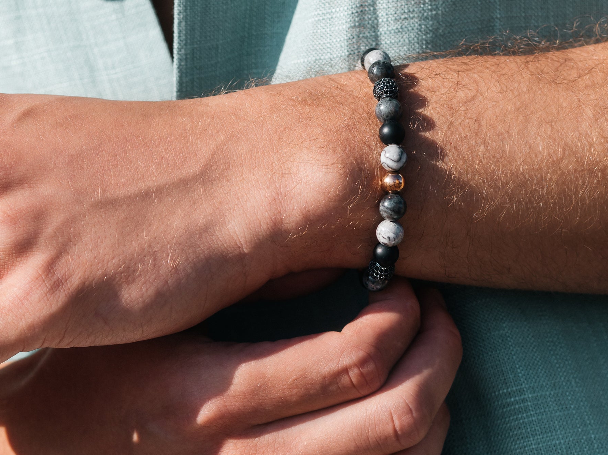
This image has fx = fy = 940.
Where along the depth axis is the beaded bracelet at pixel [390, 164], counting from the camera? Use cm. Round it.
26 cm
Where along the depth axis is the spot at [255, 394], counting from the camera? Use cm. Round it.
27 cm
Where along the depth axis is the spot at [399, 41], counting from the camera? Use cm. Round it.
29 cm
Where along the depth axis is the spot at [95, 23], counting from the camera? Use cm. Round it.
31 cm
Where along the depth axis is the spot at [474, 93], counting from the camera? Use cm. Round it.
27 cm
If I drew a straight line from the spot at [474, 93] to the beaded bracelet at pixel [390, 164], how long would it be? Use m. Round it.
0.04 m
